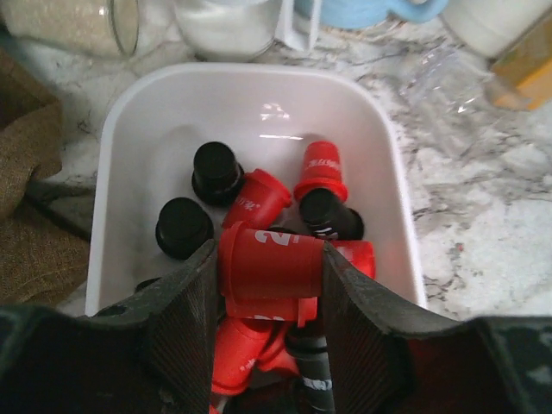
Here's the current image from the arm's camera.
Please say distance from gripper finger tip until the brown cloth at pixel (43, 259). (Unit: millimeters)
About 110 mm straight-line.

